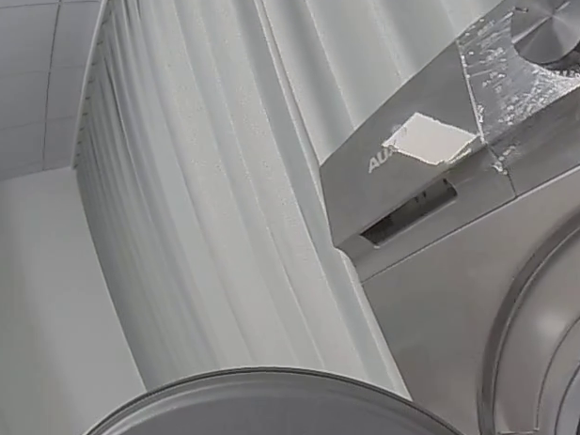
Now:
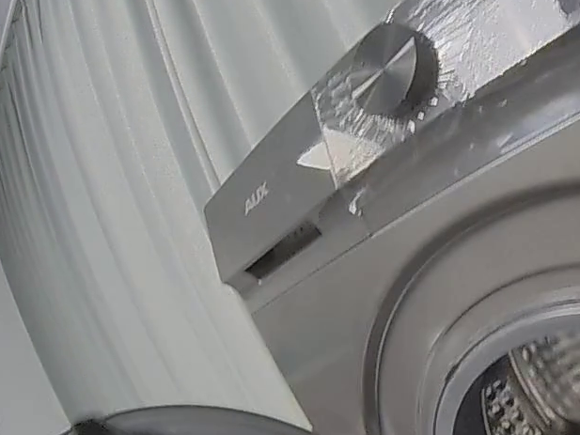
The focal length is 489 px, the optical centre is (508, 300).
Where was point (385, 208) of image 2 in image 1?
[536, 168]
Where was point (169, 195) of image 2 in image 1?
[263, 171]
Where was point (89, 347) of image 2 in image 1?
[171, 314]
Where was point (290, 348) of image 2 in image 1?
[403, 317]
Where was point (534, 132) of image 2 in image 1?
out of view
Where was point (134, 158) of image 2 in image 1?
[230, 132]
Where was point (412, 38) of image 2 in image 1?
out of view
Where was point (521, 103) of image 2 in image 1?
out of view
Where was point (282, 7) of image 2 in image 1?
out of view
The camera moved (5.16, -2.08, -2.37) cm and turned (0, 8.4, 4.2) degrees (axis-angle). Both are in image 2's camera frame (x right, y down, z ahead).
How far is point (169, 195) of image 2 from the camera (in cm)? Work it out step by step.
Match in image 1: (263, 171)
Lens distortion: too large to triangulate
Depth ≈ 129.7 cm
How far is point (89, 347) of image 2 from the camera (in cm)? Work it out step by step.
Match in image 1: (171, 314)
Lens distortion: too large to triangulate
Depth ≈ 208.1 cm
